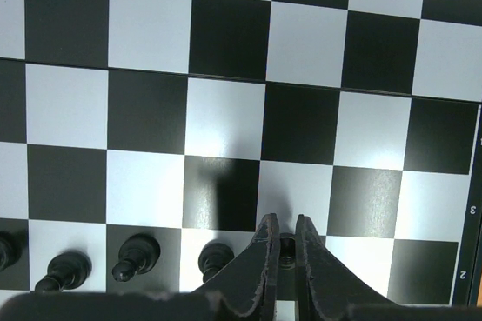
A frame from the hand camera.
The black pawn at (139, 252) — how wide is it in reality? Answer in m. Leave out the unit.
0.014

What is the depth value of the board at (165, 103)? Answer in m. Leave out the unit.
0.153

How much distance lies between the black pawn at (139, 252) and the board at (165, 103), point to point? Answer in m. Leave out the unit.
0.062

